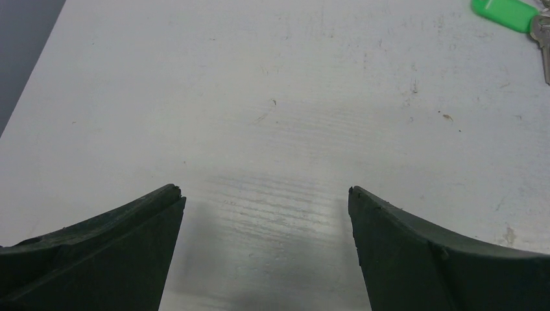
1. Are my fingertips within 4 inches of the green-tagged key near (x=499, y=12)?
No.
